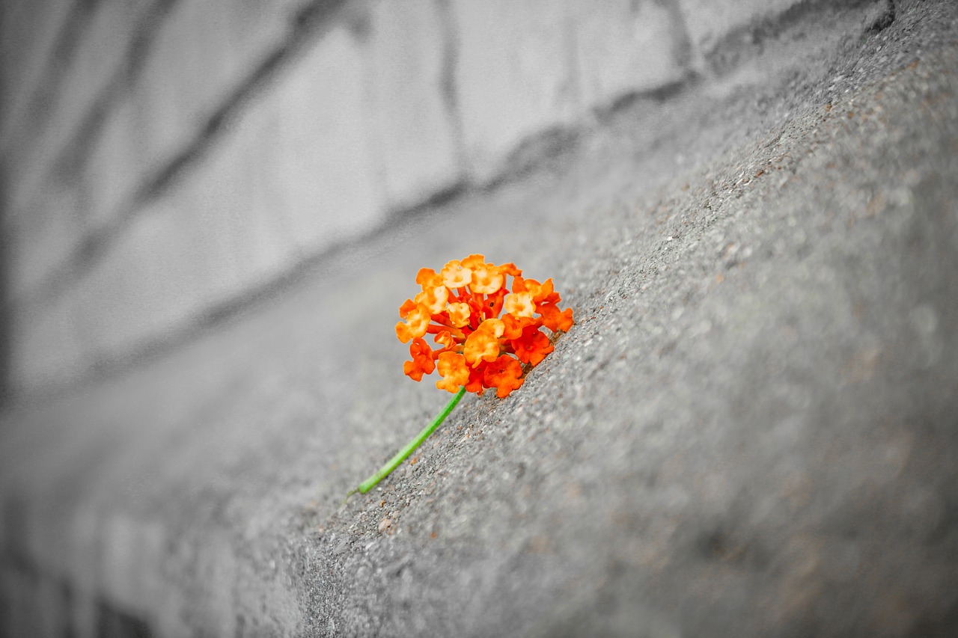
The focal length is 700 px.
Operator: width of the green stem near 408,446?
Robot: 0.2 cm
Operator: How far into the scene is the gray brick near 325,146, counting from the camera?
Options: 27.4 cm | 19.4 cm
Robot: 27.4 cm
Operator: Give me the longest visible dimension of the lantana flower near 475,333.
Options: 5.1 cm | 10.3 cm
Robot: 5.1 cm
Operator: How long is the green stem near 408,446 at its longest point?
Options: 1.7 cm | 5.9 cm | 10.9 cm | 3.2 cm
Robot: 3.2 cm
